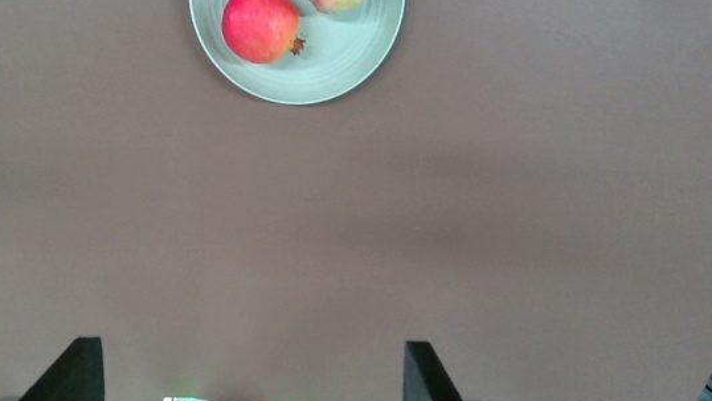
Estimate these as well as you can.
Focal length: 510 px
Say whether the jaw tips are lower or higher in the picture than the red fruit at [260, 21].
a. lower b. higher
a

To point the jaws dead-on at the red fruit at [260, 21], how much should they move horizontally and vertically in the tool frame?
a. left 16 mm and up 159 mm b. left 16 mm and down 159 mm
a

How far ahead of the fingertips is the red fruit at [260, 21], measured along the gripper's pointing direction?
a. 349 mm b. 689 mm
a

